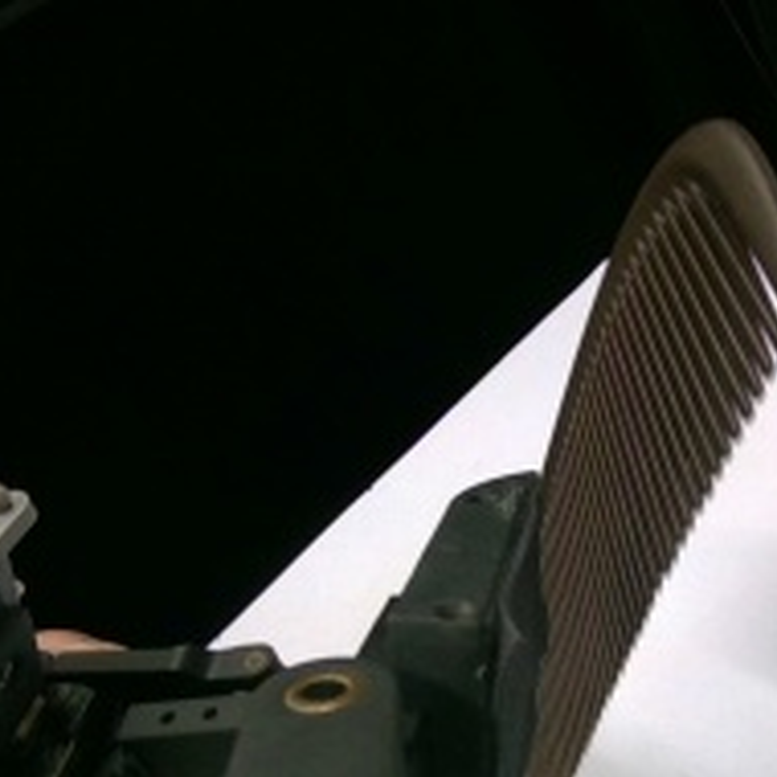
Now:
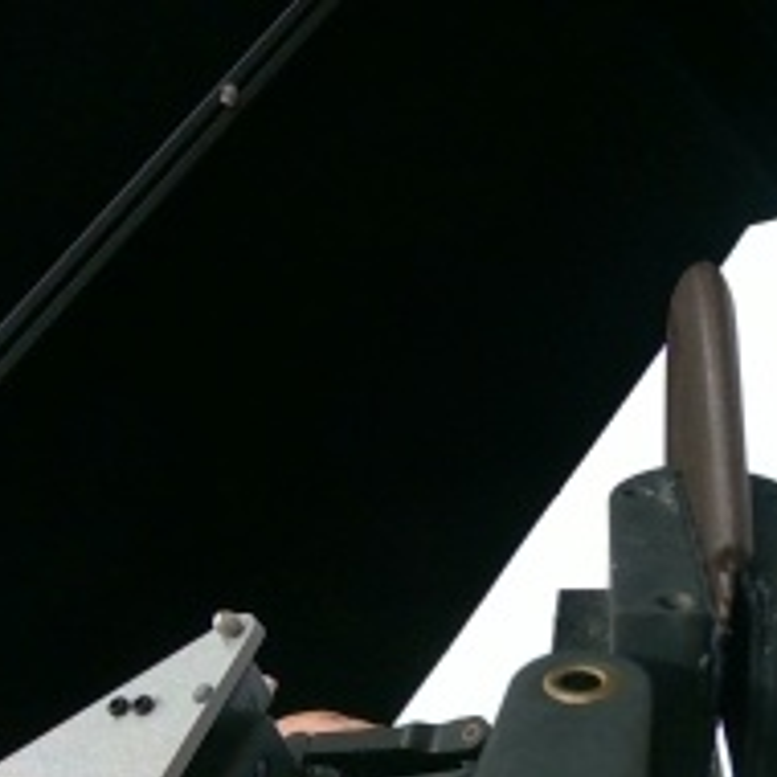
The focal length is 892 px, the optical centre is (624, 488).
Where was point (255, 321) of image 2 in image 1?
[38, 228]
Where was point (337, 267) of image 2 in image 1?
[149, 193]
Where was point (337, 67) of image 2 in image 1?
out of view
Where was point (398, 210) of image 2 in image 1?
[232, 149]
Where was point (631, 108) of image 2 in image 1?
[498, 111]
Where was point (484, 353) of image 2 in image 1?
[298, 321]
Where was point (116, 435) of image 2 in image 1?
out of view
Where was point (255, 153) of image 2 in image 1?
[76, 44]
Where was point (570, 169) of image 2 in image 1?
[425, 155]
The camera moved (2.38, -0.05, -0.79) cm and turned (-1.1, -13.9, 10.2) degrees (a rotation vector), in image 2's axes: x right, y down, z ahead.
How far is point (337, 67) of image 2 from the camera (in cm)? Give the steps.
Same point in image 1: out of view, so can't triangulate
Estimated depth ≈ 115.0 cm
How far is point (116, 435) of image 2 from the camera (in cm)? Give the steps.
Same point in image 1: out of view, so can't triangulate
Estimated depth ≈ 107.1 cm
